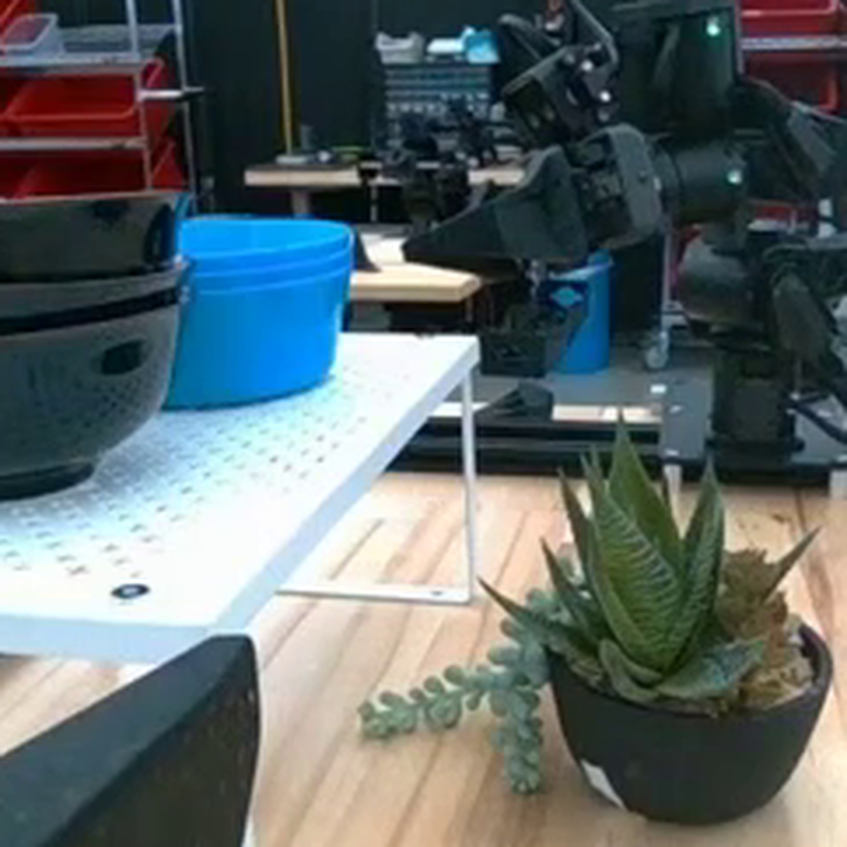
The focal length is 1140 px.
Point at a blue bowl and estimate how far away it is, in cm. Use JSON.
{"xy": [260, 330], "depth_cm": 44.4}
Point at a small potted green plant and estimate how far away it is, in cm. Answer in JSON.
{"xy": [680, 663], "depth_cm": 37.8}
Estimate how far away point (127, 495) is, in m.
0.343
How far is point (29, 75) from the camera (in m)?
4.217
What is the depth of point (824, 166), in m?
0.682
